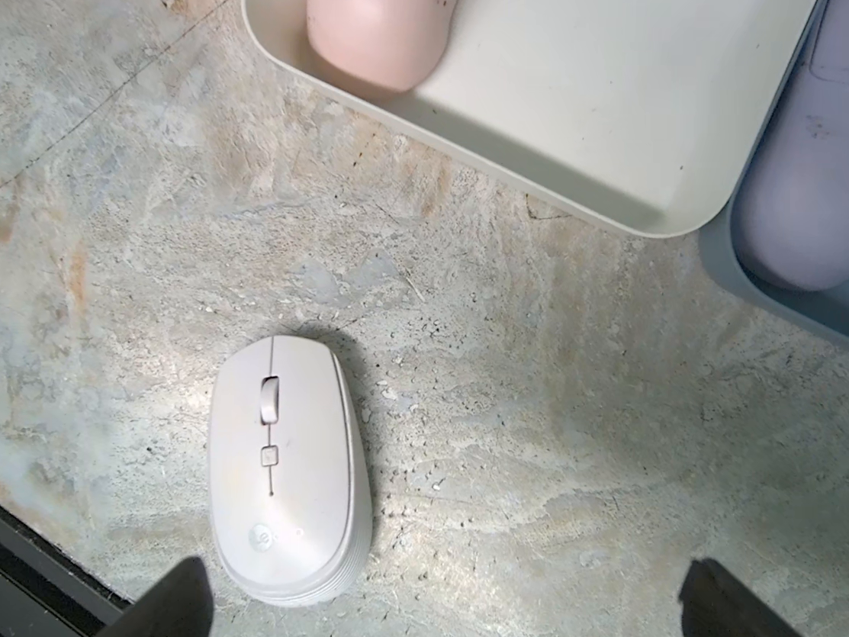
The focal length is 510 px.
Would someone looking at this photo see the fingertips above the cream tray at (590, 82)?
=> No.
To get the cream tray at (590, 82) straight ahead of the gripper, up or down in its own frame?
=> It's up.
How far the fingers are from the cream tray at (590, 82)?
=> I estimate 7.7 in.
